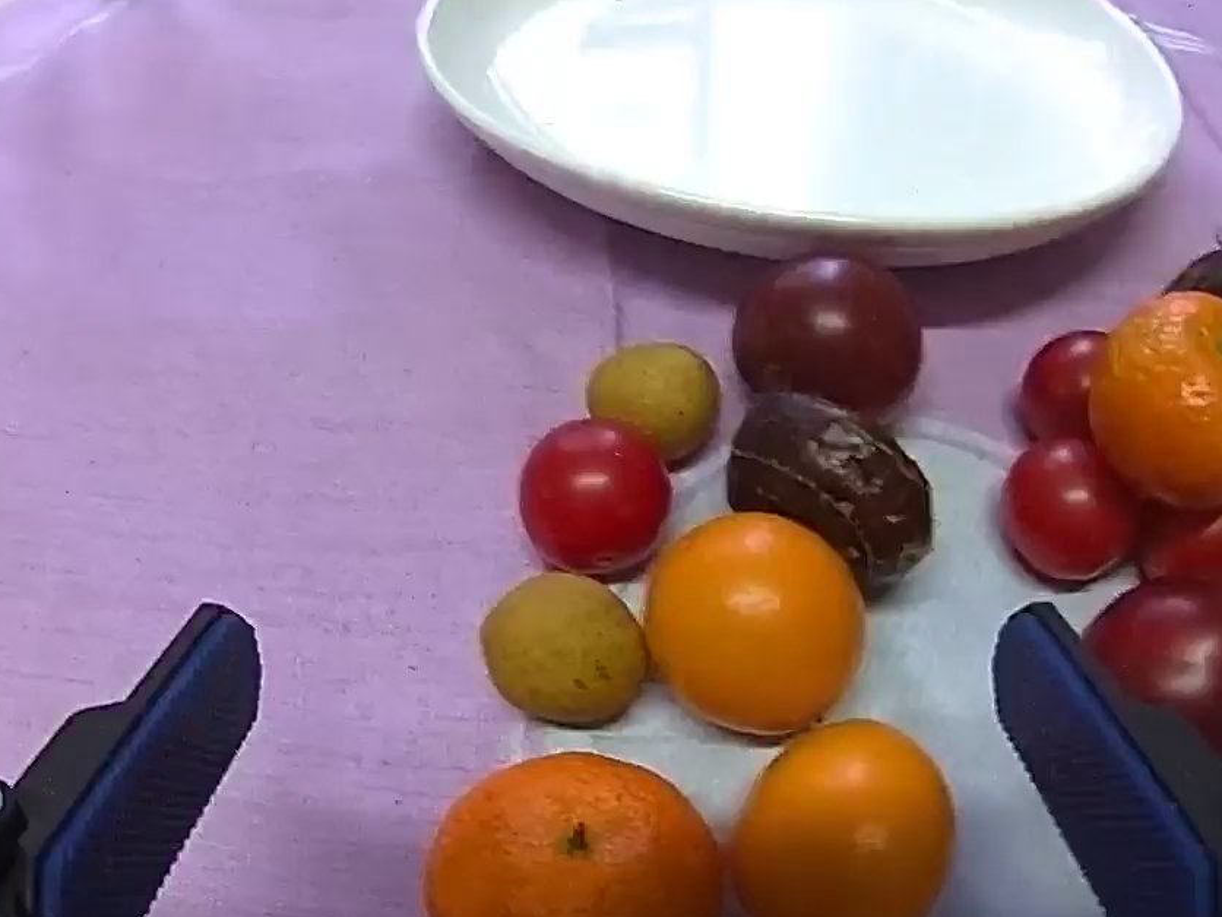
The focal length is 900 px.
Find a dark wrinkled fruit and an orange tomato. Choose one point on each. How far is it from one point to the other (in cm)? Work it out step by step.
Dark wrinkled fruit: at (803, 461), depth ≈ 15.4 cm
Orange tomato: at (754, 613), depth ≈ 13.9 cm
Gap across the image ≈ 2.5 cm
Depth gap = 15.4 − 13.9 = 1.5 cm
Total distance = √(gap across the image² + depth gap²) = √(2.5² + 1.5²) = 2.9 cm
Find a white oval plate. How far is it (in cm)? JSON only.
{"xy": [771, 78], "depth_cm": 29.9}
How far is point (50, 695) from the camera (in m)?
0.154
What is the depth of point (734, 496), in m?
0.163
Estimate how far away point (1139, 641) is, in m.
0.131
